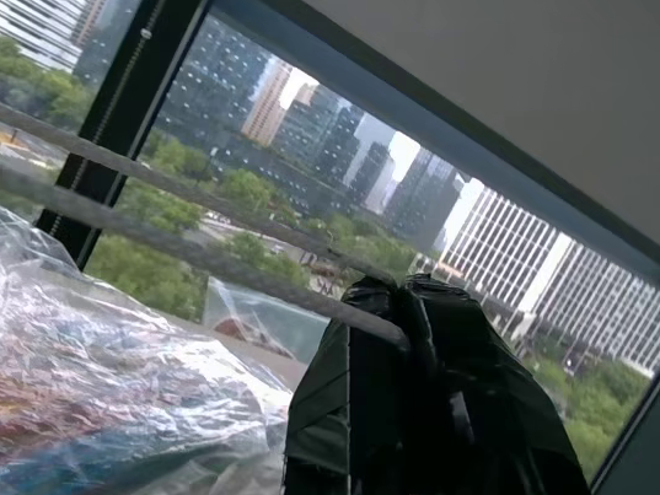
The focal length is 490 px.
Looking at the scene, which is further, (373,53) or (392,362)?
(373,53)

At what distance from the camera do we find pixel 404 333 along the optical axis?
7.4 centimetres

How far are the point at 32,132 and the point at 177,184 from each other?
0.03 m

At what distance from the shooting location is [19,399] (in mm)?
195

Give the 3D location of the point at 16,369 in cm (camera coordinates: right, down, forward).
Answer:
(-13.0, 5.0, 20.2)

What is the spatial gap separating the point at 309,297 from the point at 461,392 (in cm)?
2.4

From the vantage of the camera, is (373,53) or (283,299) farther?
(373,53)

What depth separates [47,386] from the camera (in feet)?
0.66

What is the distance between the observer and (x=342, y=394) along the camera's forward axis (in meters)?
0.06

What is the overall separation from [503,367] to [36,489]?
0.591ft

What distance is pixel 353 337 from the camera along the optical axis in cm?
7.1

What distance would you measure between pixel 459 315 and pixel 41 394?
0.19 m

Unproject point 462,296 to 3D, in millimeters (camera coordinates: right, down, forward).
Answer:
(21, 8, 78)

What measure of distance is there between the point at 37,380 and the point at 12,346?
0.060 feet

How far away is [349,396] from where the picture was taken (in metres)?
0.06

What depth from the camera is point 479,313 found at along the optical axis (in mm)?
72

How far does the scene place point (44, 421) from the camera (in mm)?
193

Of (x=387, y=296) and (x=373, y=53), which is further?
(x=373, y=53)

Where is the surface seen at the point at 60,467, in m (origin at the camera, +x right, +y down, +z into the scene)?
(-0.100, 0.082, 0.181)

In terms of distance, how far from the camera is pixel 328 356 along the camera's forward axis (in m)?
0.07
